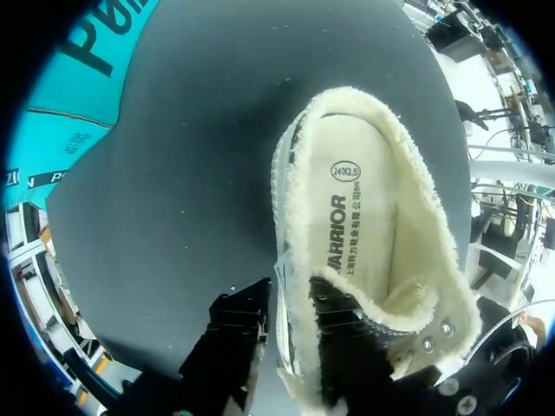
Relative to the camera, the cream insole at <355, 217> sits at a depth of 11.4 centimetres.
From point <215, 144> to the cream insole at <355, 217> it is 10.8 centimetres.
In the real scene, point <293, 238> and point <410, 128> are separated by 14.3 centimetres, point to point.
